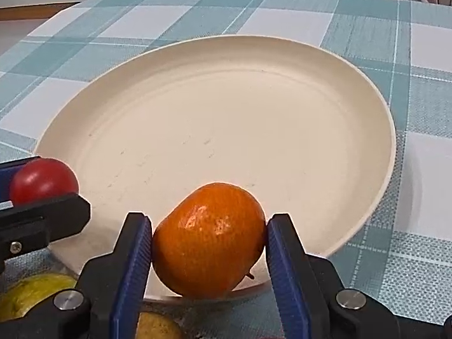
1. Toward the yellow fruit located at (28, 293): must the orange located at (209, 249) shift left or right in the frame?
left
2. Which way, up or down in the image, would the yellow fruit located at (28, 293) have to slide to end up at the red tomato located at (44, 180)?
up
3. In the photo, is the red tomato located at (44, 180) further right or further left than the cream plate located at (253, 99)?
left
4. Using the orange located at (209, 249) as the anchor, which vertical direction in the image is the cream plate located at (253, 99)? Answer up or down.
up
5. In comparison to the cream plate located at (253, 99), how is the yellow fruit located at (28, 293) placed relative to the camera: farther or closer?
closer
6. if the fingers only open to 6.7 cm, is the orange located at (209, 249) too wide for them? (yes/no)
no
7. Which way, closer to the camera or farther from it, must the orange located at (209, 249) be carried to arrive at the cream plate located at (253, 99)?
farther
